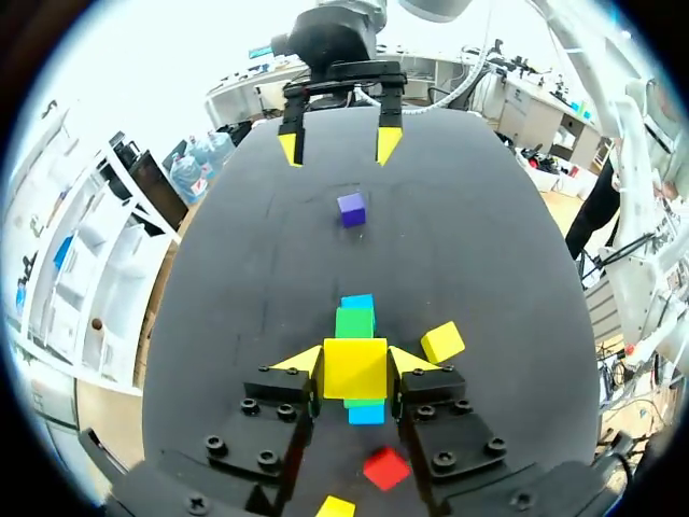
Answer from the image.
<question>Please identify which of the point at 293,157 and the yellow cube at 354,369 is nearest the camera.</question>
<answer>The yellow cube at 354,369.</answer>
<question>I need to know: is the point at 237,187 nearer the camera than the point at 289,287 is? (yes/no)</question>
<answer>No.</answer>
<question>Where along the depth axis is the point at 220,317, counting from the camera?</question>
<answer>25.1 centimeters.</answer>
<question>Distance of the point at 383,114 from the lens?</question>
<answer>17.9 centimeters.</answer>
